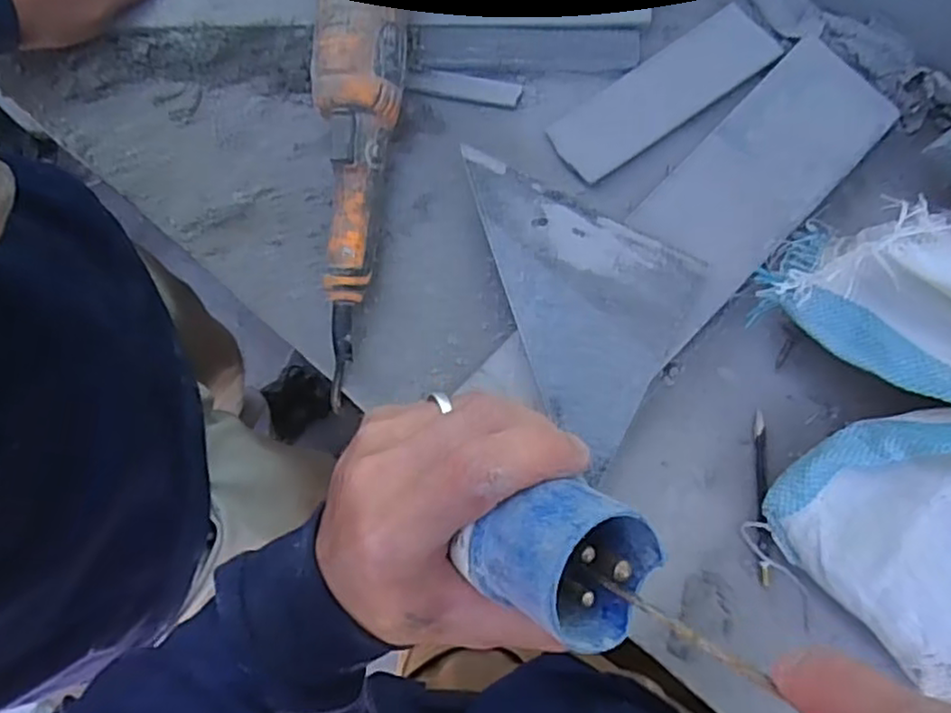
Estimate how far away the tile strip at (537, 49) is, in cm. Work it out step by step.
Endpoints: (409, 48), (640, 52)
Real size ≈ 17.6 cm
Apparent size = √((640 - 409)² + (52 - 48)²) = 231 px
Focal length ≈ 690 px
Depth = focal length × real size / apparent size = 690 × 17.6 / 231 = 52.6 cm
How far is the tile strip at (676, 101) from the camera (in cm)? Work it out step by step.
Endpoints: (562, 160), (760, 26)
Real size ≈ 18.4 cm
Apparent size = √((760 - 562)² + (160 - 26)²) = 239 px
Depth = focal length × real size / apparent size = 690 × 18.4 / 239 = 53.1 cm
